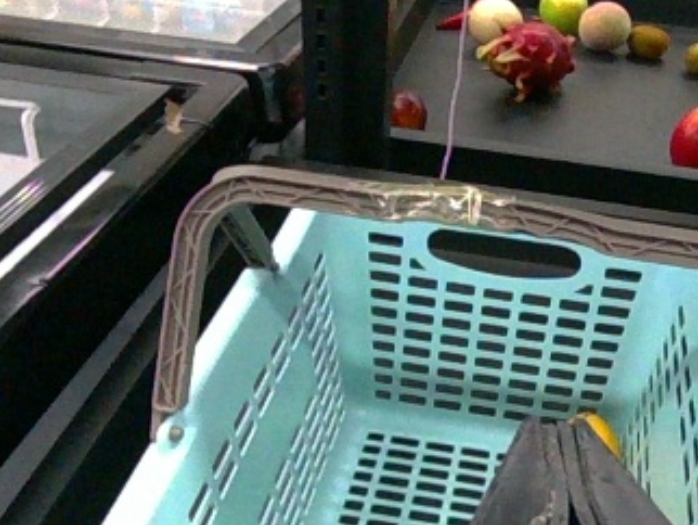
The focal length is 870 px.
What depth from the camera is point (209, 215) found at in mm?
406

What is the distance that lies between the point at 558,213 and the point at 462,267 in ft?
0.831

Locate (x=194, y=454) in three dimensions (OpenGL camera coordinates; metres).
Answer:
(-0.074, -0.093, -0.429)

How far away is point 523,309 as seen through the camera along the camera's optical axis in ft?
2.034

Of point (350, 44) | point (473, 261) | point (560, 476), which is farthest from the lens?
point (350, 44)

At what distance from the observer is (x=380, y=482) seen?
25.30 inches

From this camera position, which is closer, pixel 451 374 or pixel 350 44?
pixel 451 374

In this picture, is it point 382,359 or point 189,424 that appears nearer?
point 189,424

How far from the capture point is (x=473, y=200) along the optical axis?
37.1cm

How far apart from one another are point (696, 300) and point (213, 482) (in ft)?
1.015

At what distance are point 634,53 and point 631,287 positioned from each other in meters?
0.913

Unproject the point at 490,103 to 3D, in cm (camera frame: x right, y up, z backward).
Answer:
(20.3, 22.6, -122.1)

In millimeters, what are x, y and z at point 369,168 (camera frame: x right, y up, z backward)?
(24, 103, -955)

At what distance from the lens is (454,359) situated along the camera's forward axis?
2.165 ft

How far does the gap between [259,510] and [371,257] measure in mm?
201

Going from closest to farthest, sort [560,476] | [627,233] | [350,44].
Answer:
[560,476] < [627,233] < [350,44]

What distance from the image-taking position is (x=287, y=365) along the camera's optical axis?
553mm

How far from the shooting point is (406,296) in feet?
2.106

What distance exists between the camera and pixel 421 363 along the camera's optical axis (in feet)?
2.201

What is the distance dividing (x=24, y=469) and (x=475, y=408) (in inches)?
12.70

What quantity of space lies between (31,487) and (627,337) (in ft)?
1.348

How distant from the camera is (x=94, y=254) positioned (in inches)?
25.38

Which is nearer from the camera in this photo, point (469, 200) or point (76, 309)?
point (469, 200)
